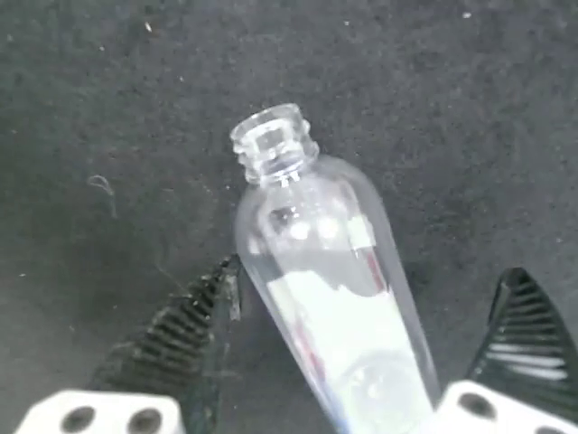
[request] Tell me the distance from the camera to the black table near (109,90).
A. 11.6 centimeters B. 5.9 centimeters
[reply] A
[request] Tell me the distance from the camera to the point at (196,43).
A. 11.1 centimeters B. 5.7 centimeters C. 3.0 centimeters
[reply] A
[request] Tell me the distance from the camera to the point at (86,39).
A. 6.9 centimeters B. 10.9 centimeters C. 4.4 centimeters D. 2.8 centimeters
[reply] B
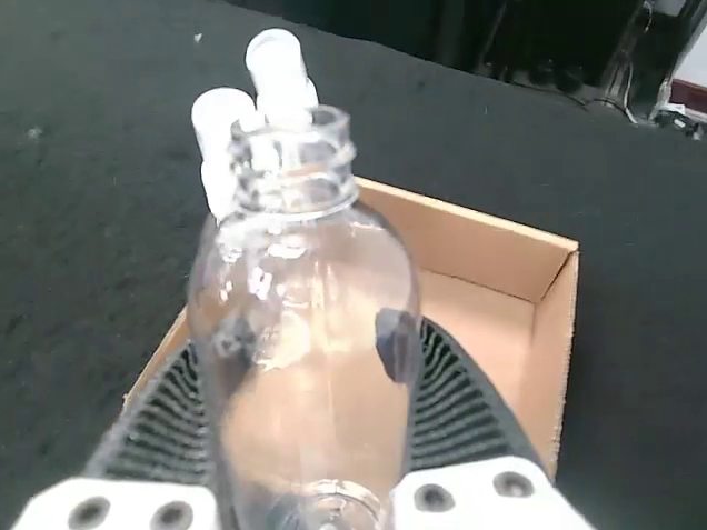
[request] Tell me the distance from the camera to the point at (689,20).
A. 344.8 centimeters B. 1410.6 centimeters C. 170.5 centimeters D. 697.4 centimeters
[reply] C
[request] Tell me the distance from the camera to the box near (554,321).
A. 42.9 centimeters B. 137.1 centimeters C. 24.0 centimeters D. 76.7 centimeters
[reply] C
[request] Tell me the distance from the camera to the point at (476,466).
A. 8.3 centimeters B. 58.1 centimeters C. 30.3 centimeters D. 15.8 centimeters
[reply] A
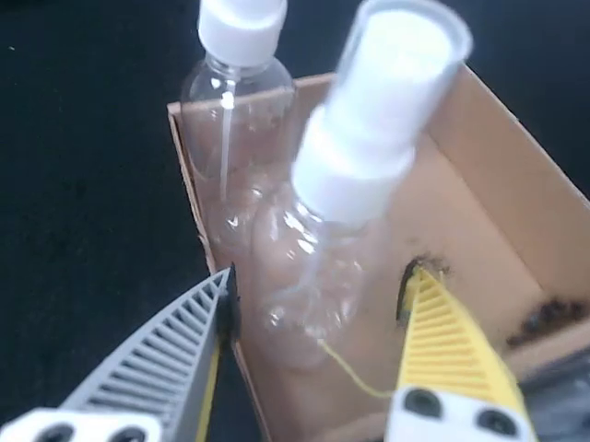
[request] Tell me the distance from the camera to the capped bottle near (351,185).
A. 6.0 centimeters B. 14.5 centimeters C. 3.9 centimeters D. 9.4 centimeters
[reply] D
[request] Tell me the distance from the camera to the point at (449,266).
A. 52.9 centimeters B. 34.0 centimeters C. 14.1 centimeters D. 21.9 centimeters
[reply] D
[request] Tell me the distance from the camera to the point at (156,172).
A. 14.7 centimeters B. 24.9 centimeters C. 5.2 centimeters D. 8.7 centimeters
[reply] B
